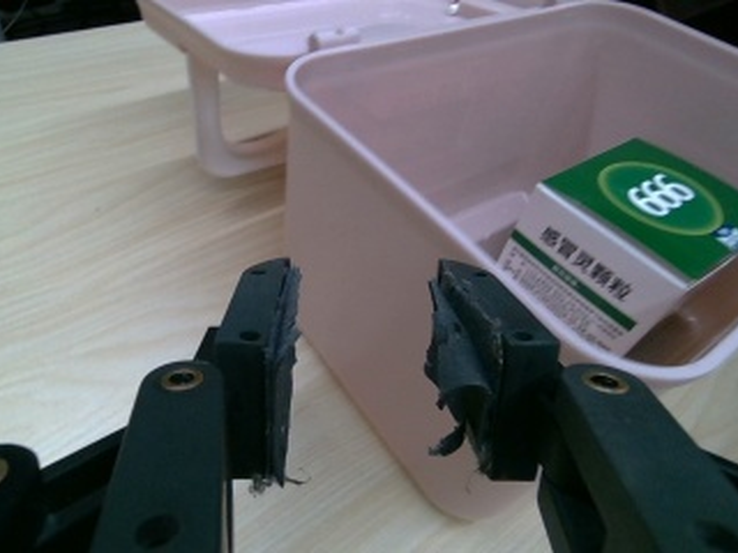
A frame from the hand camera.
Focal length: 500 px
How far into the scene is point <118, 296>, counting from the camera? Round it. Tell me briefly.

Roughly 10 in.

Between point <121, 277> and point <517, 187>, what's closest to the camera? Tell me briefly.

Going with point <121, 277>.

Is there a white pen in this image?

No.

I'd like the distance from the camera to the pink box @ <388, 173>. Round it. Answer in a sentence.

It's roughly 6 in from the lens.

